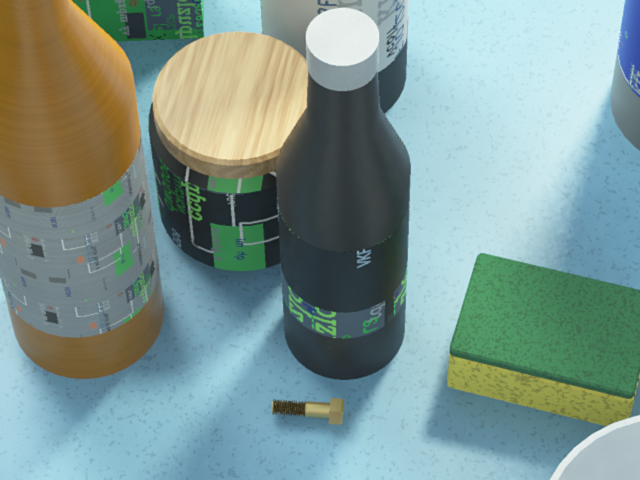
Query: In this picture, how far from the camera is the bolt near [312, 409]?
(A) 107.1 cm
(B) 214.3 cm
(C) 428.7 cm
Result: (A) 107.1 cm
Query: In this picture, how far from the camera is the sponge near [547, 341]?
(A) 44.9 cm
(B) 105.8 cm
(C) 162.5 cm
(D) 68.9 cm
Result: (B) 105.8 cm
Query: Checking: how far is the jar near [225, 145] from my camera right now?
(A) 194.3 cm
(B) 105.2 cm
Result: (B) 105.2 cm
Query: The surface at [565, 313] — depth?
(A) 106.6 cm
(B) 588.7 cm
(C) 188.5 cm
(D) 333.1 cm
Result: (A) 106.6 cm
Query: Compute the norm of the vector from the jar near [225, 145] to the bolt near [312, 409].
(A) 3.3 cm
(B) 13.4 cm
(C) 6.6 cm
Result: (B) 13.4 cm
